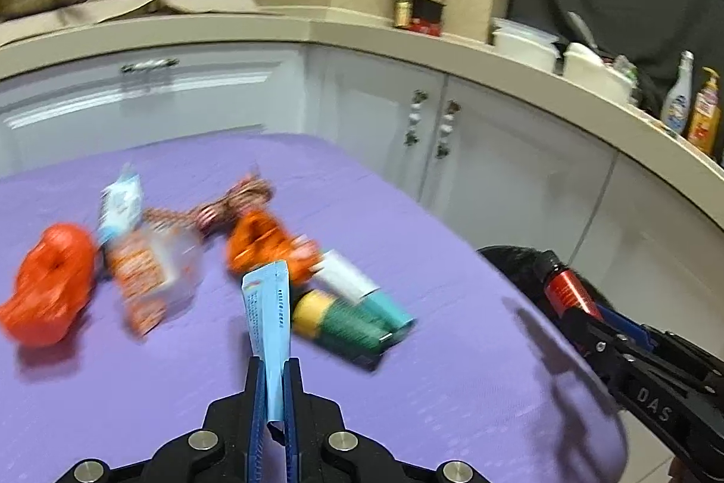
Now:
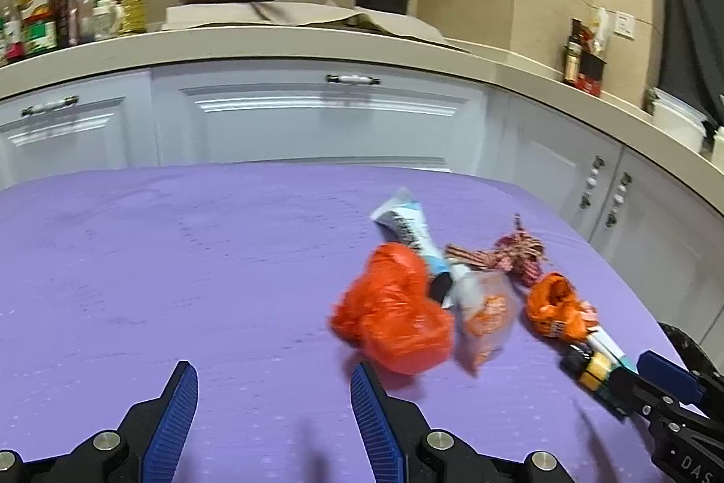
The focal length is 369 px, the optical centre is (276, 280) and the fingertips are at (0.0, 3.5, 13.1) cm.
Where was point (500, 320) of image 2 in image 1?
[152, 277]
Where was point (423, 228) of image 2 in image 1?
[131, 199]
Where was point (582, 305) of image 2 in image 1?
[294, 242]
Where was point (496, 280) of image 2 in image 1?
[150, 235]
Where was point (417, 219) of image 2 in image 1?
[129, 191]
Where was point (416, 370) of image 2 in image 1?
[42, 342]
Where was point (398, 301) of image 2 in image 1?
[32, 278]
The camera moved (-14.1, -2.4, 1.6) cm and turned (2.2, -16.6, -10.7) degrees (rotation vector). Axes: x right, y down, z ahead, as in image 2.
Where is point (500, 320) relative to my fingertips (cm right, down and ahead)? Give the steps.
In image 1: (152, 277)
Lens distortion: too large to triangulate
Estimated depth ~ 18.7 cm
Right of the camera ~ 13.2 cm
Down from the camera ~ 2.4 cm
Offset = (right, down, depth) - fingertips = (13.2, 2.4, 18.7) - (0.0, 3.5, 13.1) = (13.2, -1.1, 5.6) cm
Between the fingers? no
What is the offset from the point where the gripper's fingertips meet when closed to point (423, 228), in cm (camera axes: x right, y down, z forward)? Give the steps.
In image 1: (131, 199)
Lens distortion: too large to triangulate
Estimated depth ~ 28.8 cm
Right of the camera ~ 12.3 cm
Down from the camera ~ -4.3 cm
Offset = (right, down, depth) - fingertips = (12.3, -4.3, 28.8) - (0.0, 3.5, 13.1) = (12.3, -7.8, 15.7) cm
Between the fingers? no
